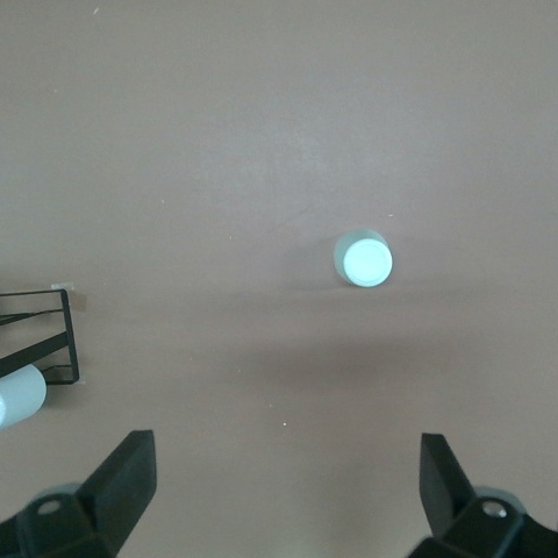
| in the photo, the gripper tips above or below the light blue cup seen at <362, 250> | Below. |
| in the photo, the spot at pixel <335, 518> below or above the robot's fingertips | Below. |
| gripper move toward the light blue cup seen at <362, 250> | Right by 59 millimeters, up by 53 millimeters, forward by 357 millimeters. |
